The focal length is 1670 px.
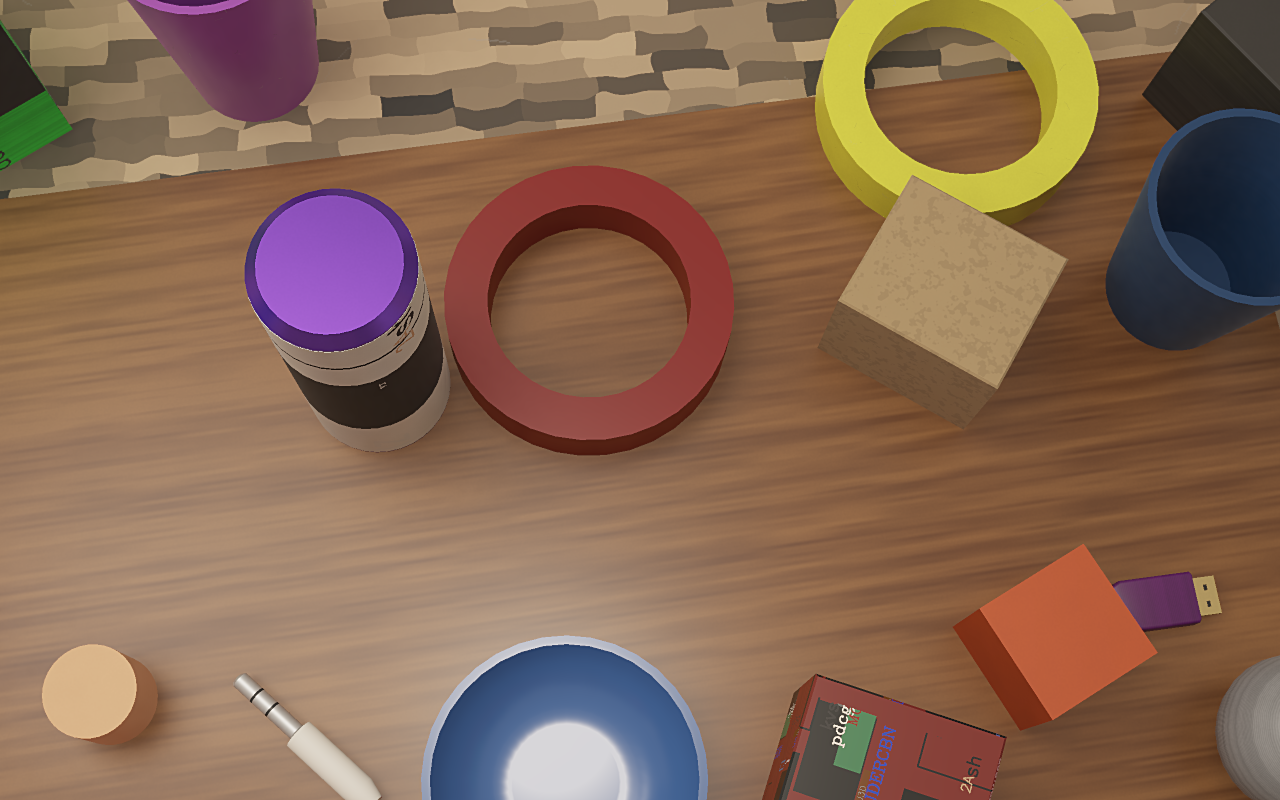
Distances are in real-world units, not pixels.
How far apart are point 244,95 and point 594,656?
0.25 meters

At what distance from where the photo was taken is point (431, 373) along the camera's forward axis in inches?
22.91

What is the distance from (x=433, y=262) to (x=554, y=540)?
0.393 ft

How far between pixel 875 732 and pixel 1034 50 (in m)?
0.29

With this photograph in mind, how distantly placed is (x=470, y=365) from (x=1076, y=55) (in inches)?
10.54

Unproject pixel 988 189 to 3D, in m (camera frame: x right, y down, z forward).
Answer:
(0.134, -0.081, 0.641)

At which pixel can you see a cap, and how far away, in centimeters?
[99, 695], 57.3 centimeters

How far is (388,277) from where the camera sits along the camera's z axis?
1.666 feet

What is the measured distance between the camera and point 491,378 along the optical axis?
614 mm

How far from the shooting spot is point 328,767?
1.926ft

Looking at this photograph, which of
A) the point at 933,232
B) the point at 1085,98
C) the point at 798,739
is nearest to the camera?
the point at 798,739

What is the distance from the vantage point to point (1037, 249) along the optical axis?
60.0 centimetres

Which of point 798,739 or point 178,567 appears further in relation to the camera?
point 178,567

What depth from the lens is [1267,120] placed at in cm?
58.5

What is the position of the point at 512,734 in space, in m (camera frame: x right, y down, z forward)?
(-0.046, 0.120, 0.599)

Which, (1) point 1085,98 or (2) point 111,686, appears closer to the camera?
(2) point 111,686

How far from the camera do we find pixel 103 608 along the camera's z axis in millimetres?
611

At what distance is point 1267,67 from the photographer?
0.61 meters

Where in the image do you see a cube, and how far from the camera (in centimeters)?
(1054, 639), 57.4 centimeters
